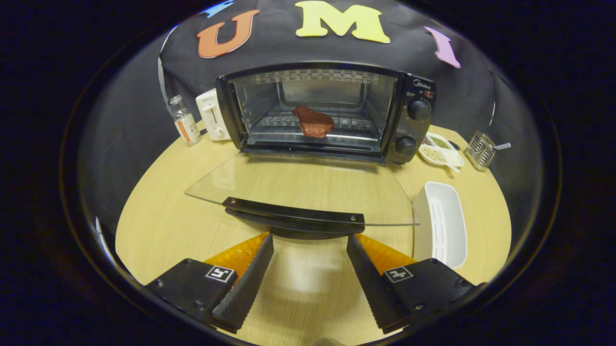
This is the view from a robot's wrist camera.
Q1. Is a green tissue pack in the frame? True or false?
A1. False

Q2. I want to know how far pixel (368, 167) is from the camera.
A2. 10.9 inches

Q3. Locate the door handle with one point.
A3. (293, 216)

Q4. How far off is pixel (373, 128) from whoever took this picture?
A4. 11.5 inches

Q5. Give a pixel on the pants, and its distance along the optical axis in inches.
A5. No pants visible

